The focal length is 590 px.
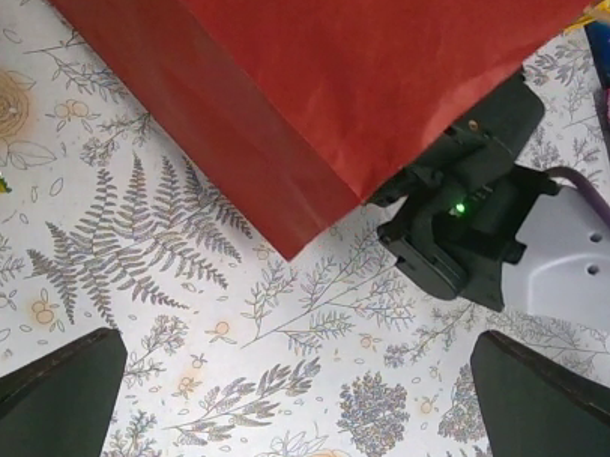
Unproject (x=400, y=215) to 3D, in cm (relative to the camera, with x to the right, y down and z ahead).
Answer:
(5.5, -0.7, 33.9)

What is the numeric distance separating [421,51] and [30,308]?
252 millimetres

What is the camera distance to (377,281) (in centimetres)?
42.9

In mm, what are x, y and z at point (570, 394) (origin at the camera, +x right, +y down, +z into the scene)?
(45, 28, 97)

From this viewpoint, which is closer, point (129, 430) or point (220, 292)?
point (129, 430)

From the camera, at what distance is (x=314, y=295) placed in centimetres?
40.7

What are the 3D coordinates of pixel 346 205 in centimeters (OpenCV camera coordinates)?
(1.8, -1.0, 25.8)

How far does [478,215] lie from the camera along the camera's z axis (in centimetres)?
32.4

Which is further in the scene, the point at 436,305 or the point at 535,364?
the point at 436,305

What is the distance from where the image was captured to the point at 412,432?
425mm

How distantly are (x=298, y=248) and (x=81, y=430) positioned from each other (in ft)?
0.699

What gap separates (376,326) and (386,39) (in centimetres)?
23.3

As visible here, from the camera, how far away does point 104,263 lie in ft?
1.155

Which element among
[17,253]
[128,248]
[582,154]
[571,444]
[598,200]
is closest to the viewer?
[571,444]

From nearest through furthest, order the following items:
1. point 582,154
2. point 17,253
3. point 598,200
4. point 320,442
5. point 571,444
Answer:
point 571,444, point 598,200, point 17,253, point 320,442, point 582,154

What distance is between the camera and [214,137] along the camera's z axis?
313 millimetres

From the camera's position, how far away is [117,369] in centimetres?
14.5

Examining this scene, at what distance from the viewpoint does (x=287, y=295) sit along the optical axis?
398 mm

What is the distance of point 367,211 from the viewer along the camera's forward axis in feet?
1.418

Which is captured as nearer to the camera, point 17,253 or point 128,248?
point 17,253

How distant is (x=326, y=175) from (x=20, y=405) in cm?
17.7

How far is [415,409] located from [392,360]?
0.042 metres

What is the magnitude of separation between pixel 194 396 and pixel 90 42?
0.224m
